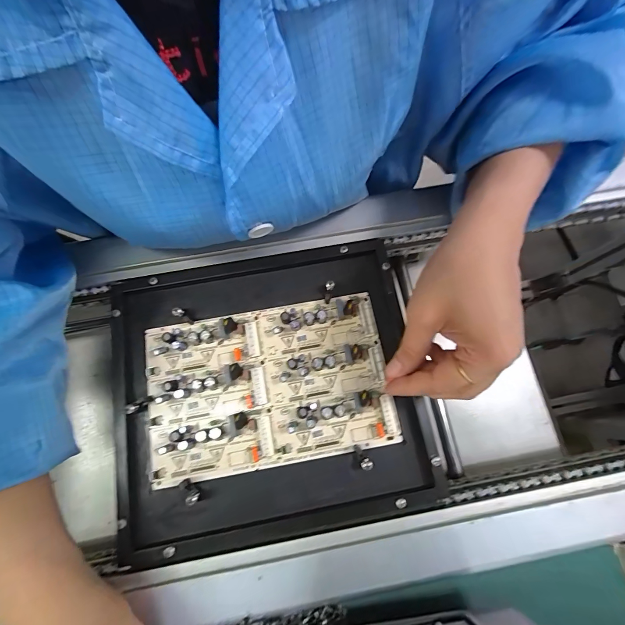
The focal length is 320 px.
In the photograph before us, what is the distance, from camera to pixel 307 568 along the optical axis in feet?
0.824

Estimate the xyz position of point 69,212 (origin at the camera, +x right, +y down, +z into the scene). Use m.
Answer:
(-0.198, -0.081, 0.265)

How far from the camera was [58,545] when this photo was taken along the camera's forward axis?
0.709ft

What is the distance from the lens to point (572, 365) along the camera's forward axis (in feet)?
3.651

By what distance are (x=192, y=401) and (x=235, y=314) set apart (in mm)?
86

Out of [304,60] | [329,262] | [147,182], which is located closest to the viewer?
[304,60]

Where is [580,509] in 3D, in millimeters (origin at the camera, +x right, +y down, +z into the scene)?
(211, 155, 255)

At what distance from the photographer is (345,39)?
179 millimetres

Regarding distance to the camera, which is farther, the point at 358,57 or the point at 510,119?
the point at 510,119

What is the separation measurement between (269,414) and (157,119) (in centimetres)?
22.4

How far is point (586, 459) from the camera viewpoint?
308 mm

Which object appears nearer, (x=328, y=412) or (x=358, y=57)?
(x=358, y=57)

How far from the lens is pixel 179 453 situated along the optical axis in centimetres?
27.5

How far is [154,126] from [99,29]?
4.0 cm

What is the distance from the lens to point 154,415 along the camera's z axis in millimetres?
280

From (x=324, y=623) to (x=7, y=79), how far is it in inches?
14.98

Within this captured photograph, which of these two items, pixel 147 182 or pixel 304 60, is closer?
pixel 304 60

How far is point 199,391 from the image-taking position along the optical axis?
286 mm

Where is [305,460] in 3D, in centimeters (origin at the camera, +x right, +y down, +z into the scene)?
(-0.6, 12.5, 27.4)

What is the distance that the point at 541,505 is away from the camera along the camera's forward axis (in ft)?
0.852

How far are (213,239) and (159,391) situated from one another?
0.144 m

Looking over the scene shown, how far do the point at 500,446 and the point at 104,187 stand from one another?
460mm

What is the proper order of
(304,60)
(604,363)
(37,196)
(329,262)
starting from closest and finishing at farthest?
(304,60)
(37,196)
(329,262)
(604,363)
